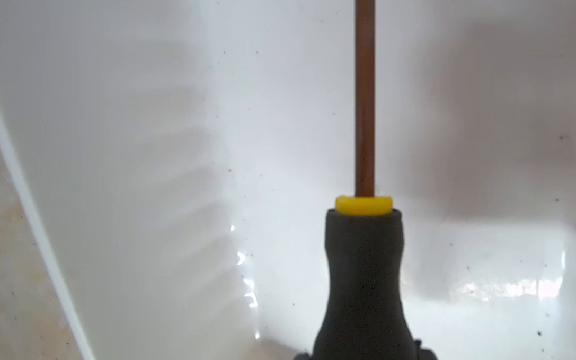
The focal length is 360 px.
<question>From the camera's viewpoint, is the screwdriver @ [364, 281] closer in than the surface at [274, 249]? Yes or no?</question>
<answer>yes</answer>
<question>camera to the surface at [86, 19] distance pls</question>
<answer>0.121 meters</answer>
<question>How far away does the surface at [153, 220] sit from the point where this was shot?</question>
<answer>0.140 meters</answer>
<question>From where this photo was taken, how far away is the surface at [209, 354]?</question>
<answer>0.161 meters</answer>
